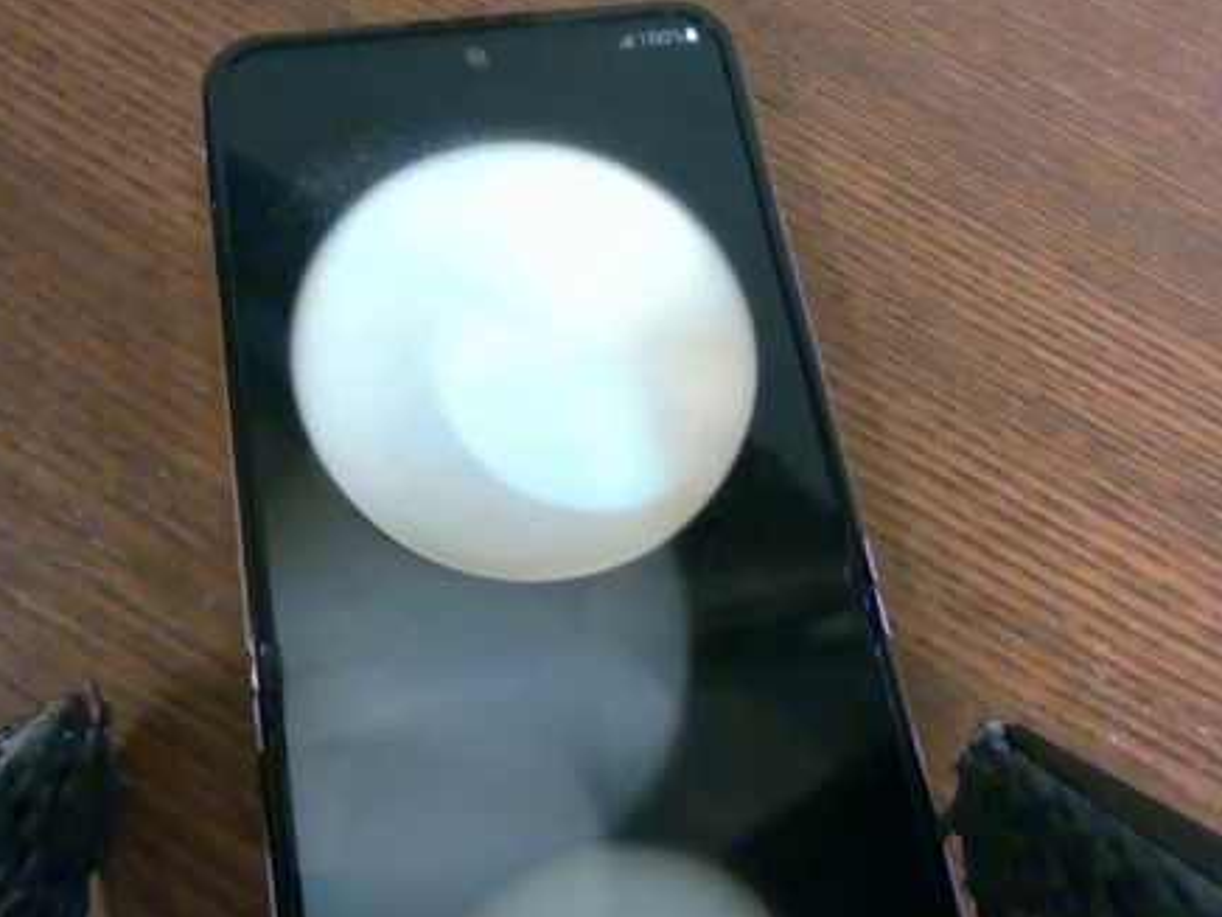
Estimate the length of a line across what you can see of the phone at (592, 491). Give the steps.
True span ~ 7.3 cm
Edge pixels: (238, 522), (844, 470)
Span in pixels = sqrt((844 - 238)**2 + (522 - 470)**2) = 608 px
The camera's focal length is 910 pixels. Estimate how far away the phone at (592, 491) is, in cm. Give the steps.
Distance = focal length * true span / span in pixels = 910 * 7.3 / 608 = 10.9 cm
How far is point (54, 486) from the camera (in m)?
0.111
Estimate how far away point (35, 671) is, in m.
0.105
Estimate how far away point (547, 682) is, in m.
0.103
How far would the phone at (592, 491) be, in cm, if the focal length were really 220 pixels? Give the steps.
Distance = focal length * true span / span in pixels = 220 * 7.3 / 608 = 2.6 cm
